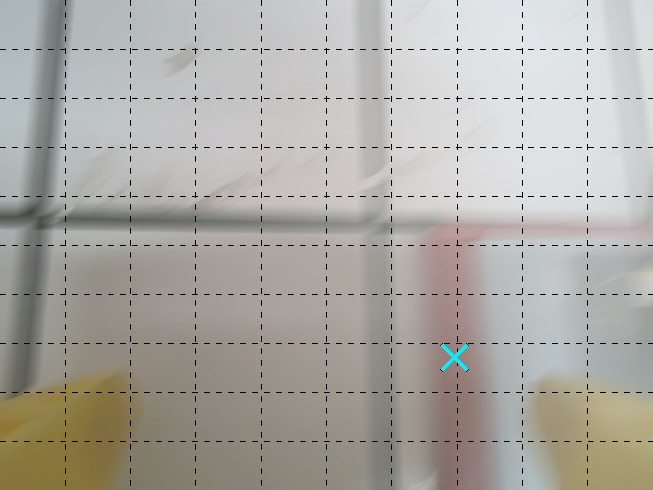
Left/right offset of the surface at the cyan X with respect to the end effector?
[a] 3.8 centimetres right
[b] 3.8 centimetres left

a

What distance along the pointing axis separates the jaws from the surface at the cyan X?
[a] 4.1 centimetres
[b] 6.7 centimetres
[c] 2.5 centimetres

c

